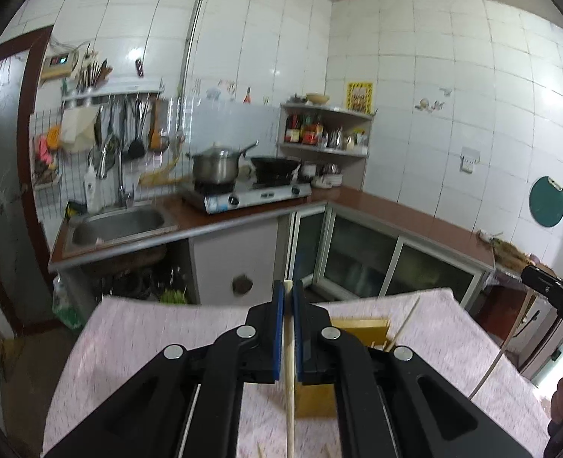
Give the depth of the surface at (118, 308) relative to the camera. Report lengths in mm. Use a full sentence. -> Looking through the camera, the surface at (118, 308) is about 439 mm away.
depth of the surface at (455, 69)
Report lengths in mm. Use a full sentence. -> Relative to the camera, the surface at (455, 69) sits at a depth of 1026 mm.
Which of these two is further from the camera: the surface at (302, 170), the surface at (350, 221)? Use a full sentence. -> Out of the surface at (302, 170) and the surface at (350, 221), the one further from the camera is the surface at (302, 170).
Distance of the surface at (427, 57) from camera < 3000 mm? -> Yep
